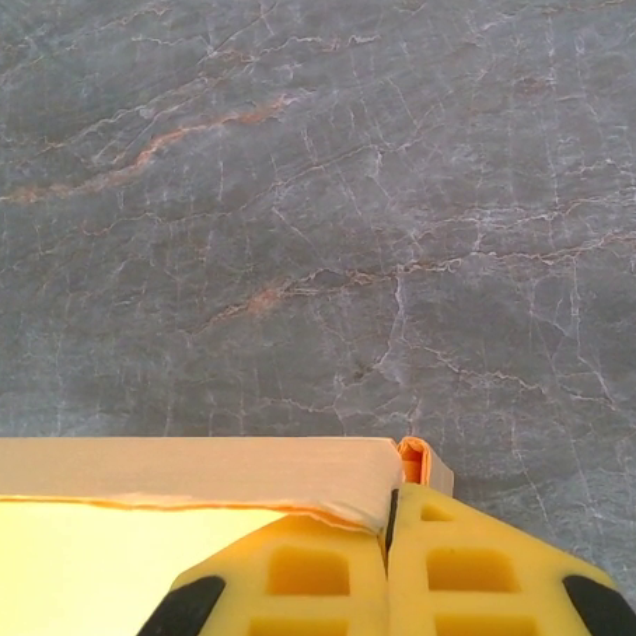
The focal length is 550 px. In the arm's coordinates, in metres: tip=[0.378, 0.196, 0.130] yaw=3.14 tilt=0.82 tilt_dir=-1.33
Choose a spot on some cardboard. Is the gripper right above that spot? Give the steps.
Cardboard: at (66, 534)
Where the gripper would land: (472, 506)
Offset right in the image ≈ -0.065 m
Offset up in the image ≈ -0.004 m
Image right, in the arm's axes = (cos(yaw), sin(yaw)) = (cos(3.14), sin(3.14)) = (-1.000, 0.002)
Image up, in the arm's axes = (-sin(yaw), cos(yaw)) = (-0.002, -1.000)
Move = offset right * image right + offset up * image up = -0.065 * (-1.000, 0.002) + (-0.004) * (-0.002, -1.000) = (0.065, 0.004) m
Goal = tip + move = (0.378, 0.196) + (0.065, 0.004) = (0.443, 0.200) m
Distance to move = sqrt(0.065^2 + 0.004^2) = 0.065 m
Lined up (within 0.02 m)? 0.065 >= 0.02, so no
